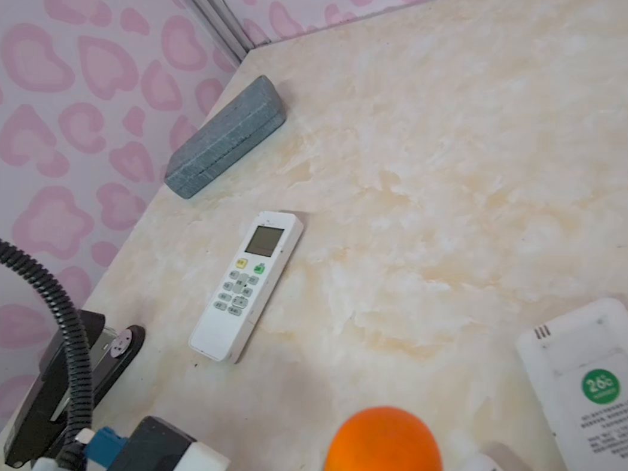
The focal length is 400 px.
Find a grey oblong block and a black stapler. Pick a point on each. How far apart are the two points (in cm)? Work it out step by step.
Grey oblong block: pixel (252, 115), depth ≈ 44.5 cm
Black stapler: pixel (40, 419), depth ≈ 36.8 cm
Offset across the image ≈ 33.8 cm
Depth offset = 44.5 − 36.8 = 7.7 cm
Total distance = √(offset across the image² + depth offset²) = √(33.8² + 7.7²) = 34.7 cm
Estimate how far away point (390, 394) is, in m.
0.25
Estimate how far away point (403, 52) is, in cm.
41.2
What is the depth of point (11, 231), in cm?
50.2
